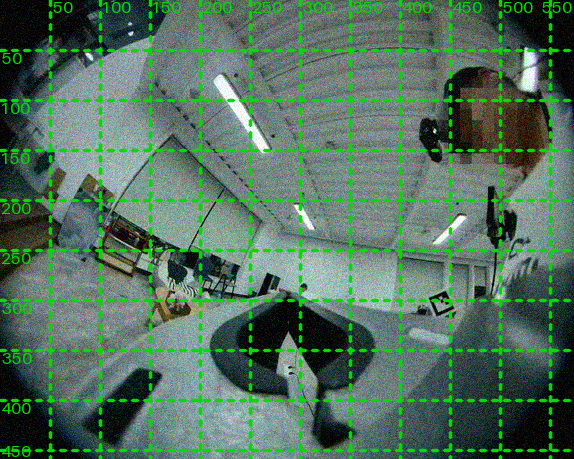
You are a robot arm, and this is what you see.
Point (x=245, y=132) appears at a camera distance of 2.0 meters.
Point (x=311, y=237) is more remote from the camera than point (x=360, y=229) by 1.2 meters.
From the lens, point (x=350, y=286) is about 3.5 meters away.
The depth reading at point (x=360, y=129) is 1.4 meters.
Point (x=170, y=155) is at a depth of 2.1 meters.
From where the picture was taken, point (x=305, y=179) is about 2.4 meters away.
